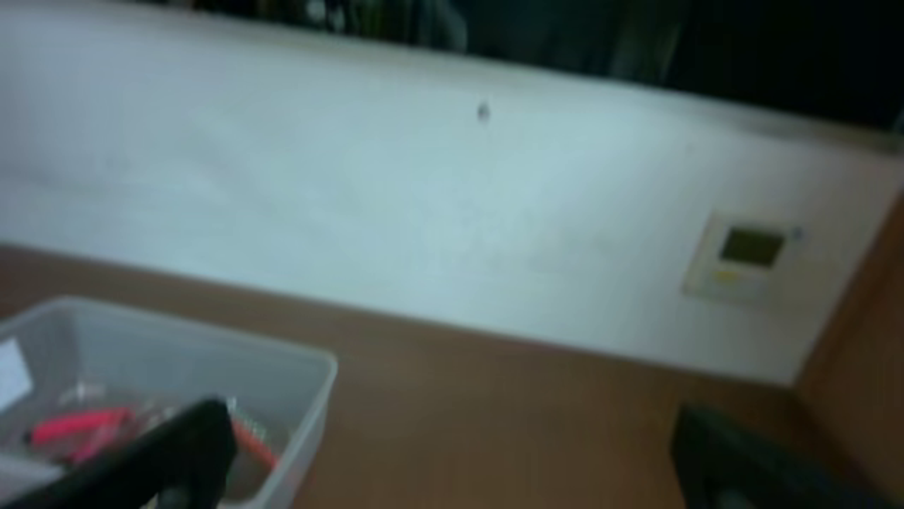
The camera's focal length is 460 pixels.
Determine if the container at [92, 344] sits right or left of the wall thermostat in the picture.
left

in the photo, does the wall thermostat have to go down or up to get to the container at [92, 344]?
down

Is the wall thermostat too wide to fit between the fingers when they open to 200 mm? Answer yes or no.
no

